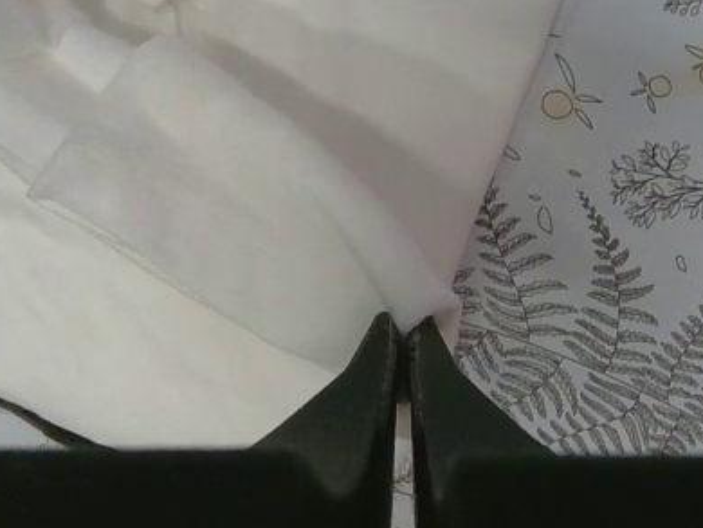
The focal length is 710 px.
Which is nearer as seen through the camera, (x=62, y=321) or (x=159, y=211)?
(x=159, y=211)

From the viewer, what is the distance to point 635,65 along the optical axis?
18.2cm

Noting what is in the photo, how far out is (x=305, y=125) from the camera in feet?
0.691

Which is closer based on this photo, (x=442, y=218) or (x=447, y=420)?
(x=447, y=420)

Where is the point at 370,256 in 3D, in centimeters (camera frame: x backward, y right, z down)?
(-15.5, 0.4, -0.2)

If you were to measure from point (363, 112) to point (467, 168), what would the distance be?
3.4 cm

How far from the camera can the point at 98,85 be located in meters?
0.180

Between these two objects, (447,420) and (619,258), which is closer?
(447,420)

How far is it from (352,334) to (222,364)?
0.075m

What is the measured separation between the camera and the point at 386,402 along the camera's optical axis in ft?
0.325

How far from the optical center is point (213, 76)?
173 millimetres

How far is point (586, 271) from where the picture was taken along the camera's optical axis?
0.667 ft

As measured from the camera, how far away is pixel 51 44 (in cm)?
18.4

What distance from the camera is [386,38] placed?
19.9cm

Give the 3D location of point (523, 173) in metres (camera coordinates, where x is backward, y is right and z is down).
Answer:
(-0.201, 0.050, -0.026)

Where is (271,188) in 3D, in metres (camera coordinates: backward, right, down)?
(-0.163, -0.018, -0.017)

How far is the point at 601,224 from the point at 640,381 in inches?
1.96

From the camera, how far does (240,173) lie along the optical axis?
16.5cm

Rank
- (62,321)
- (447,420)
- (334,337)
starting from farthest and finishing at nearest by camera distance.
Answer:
(62,321), (334,337), (447,420)

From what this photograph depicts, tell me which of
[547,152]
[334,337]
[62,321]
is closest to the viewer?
[334,337]

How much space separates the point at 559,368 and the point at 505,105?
0.082 meters

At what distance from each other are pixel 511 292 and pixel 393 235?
0.073 metres

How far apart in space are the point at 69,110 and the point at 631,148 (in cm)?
14.7
